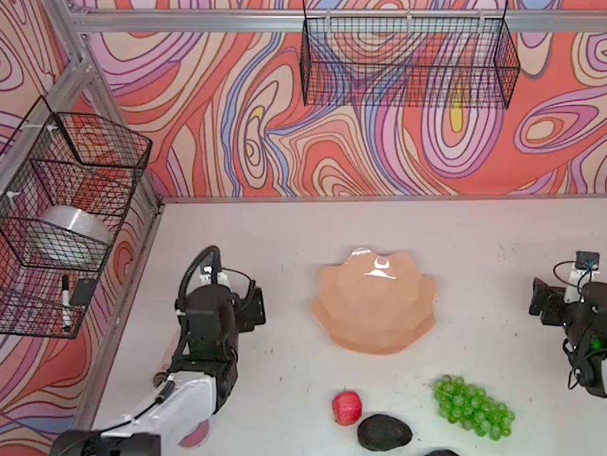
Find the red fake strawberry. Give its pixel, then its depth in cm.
(347, 408), 84.9 cm
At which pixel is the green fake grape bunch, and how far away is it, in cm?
(469, 407), 85.2 cm
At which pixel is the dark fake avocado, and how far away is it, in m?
(378, 432), 0.821 m
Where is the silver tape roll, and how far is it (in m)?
(72, 221), 0.753 m
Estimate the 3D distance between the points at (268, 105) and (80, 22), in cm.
36.7
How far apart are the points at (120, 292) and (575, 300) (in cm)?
94.4
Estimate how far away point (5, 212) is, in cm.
71.4
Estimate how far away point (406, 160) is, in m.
1.204
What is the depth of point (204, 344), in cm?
69.4
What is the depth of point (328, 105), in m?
1.092
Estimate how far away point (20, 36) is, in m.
0.802
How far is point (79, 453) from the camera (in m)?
0.443
